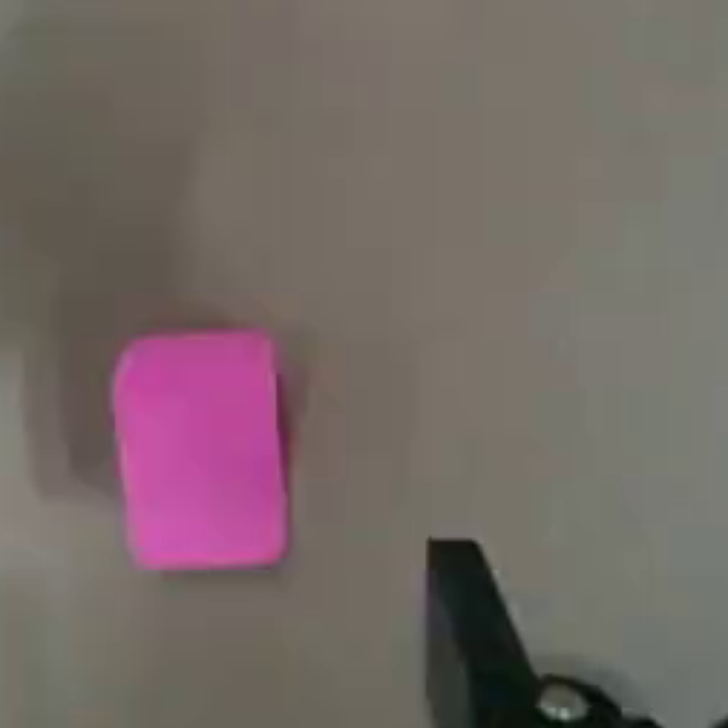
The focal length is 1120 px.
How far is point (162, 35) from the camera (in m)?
0.159
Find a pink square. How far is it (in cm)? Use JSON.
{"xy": [191, 395], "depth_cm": 16.1}
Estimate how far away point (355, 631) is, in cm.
18.2
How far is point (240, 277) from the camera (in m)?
0.168
